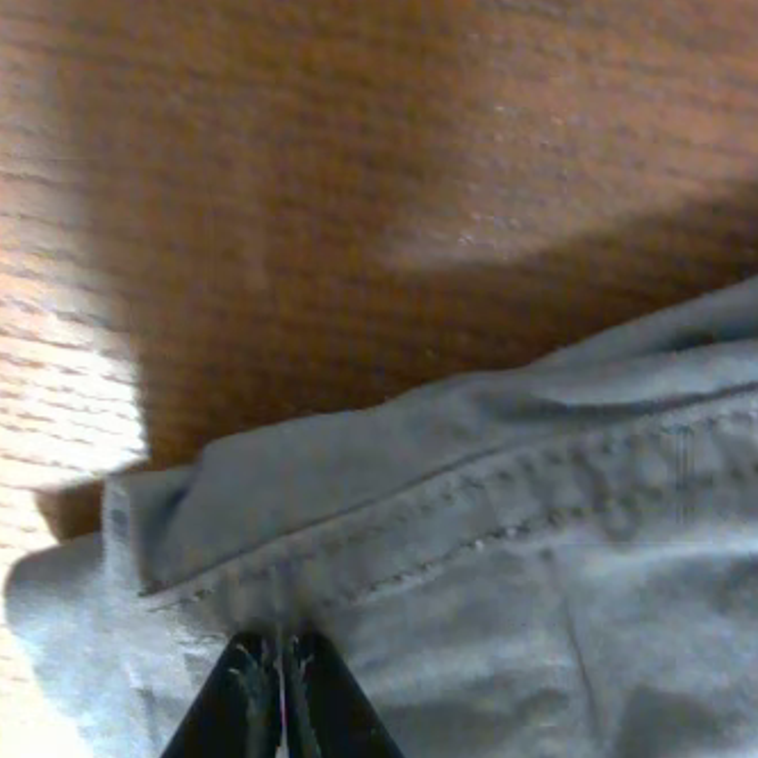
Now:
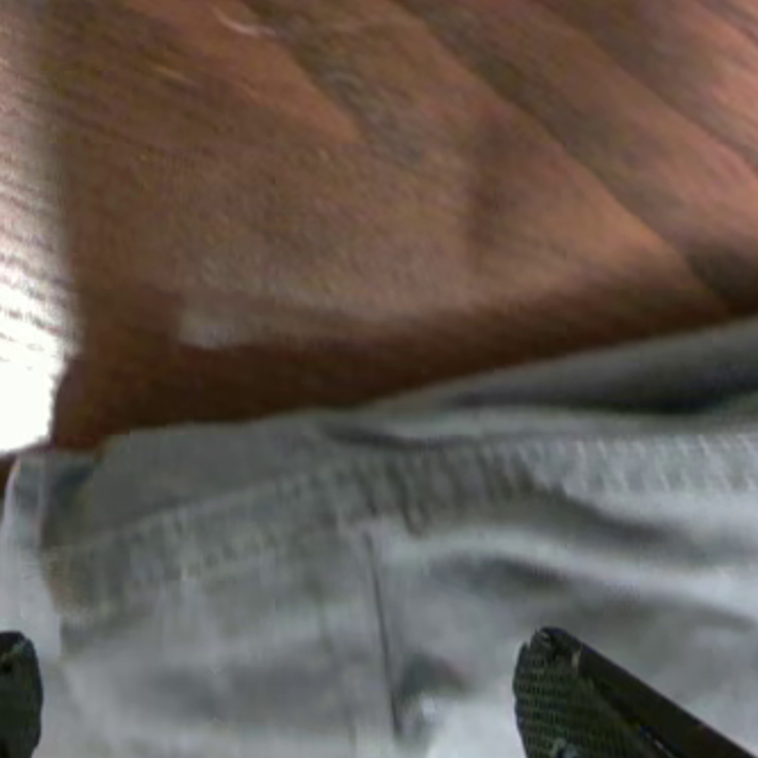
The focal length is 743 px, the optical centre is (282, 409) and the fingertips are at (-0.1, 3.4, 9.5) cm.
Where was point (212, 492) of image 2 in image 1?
[336, 508]
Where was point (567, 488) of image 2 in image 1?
out of view
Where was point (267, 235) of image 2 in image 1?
[368, 159]
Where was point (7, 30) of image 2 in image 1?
out of view
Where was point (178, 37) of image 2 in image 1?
out of view
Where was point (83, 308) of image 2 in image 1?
[151, 297]
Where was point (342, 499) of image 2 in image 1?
[508, 502]
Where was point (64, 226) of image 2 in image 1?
[109, 201]
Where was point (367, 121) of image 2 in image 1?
out of view
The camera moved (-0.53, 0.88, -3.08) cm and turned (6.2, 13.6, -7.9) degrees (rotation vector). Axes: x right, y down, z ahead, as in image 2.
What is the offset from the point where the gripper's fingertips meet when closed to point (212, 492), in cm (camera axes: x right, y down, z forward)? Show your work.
Match in image 1: (336, 508)
Lens distortion: small
Without the rotation = (336, 508) rotated by (-6.2, -13.6, 7.9) degrees = (138, 588)
Parallax in y = 588 - 492 = 96 px
Pixels from centre = 588 - 409 = 179 px
Depth = (focal length × move down - pixels from centre × move ahead) / parallax = (743 × 0.88 - 179 × (-3.08)) / 96 = (653.84 - (-551.32)) / 96 = 1205.16 / 96 = 12.6 cm
Right of the camera = (x - centre x) × depth / focal length = (212 - 282) × 12.6 / 743 = -1.2 cm
Down from the camera = (y - centre y) × depth / focal length = (492 - 409) × 12.6 / 743 = 1.4 cm
Offset = (right, down, depth) - fingertips = (-1.2, 1.4, 12.6) - (-0.1, 3.4, 9.5) = (-1.1, -2.0, 3.1) cm
Between the fingers? no
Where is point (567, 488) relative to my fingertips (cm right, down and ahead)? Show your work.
Match in image 1: out of view, so can't triangulate
Depth ≈ 13.0 cm
Right of the camera = (x - centre x) × depth / focal length = (567 - 282) × 13.0 / 743 = 5.0 cm
Down from the camera = (y - centre y) × depth / focal length = (488 - 409) × 13.0 / 743 = 1.4 cm
Offset = (right, down, depth) - fingertips = (5.0, 1.4, 13.0) - (-0.1, 3.4, 9.5) = (5.1, -2.0, 3.5) cm
Between the fingers? no
